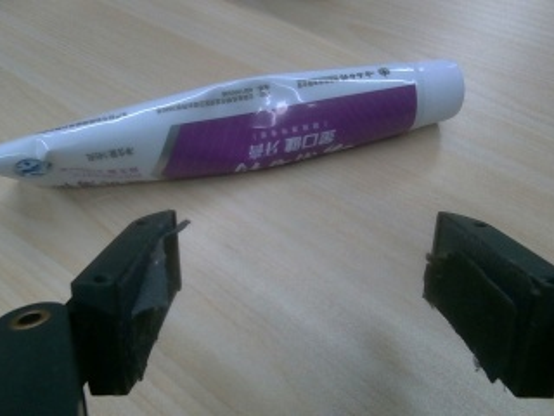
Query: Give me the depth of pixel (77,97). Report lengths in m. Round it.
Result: The distance from the camera to pixel (77,97) is 0.20 m.
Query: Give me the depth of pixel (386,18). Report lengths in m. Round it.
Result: The distance from the camera to pixel (386,18) is 0.24 m.
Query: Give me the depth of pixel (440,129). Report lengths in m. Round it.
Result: The distance from the camera to pixel (440,129) is 0.18 m.
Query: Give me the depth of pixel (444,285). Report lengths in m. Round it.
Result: The distance from the camera to pixel (444,285) is 0.09 m.
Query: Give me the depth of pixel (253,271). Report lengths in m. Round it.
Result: The distance from the camera to pixel (253,271) is 0.14 m.
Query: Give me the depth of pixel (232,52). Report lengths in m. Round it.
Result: The distance from the camera to pixel (232,52) is 0.22 m.
